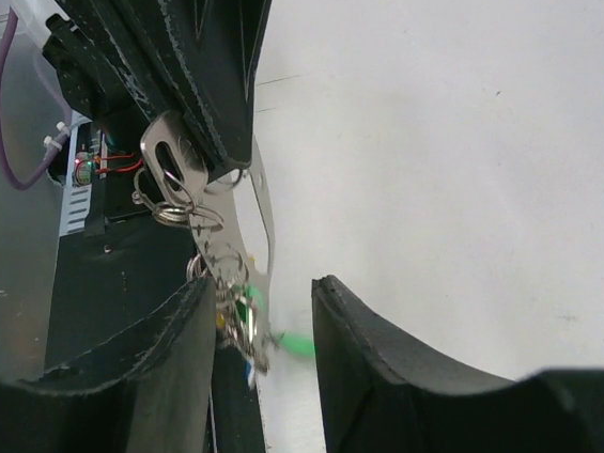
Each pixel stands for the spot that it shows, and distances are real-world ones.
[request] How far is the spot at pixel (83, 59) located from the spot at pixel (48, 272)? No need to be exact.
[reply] approx. 0.19 m
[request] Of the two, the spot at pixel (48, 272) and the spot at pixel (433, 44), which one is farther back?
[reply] the spot at pixel (433, 44)
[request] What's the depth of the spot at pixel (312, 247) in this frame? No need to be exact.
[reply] approx. 0.39 m
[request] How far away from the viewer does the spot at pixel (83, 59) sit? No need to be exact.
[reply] approx. 0.37 m
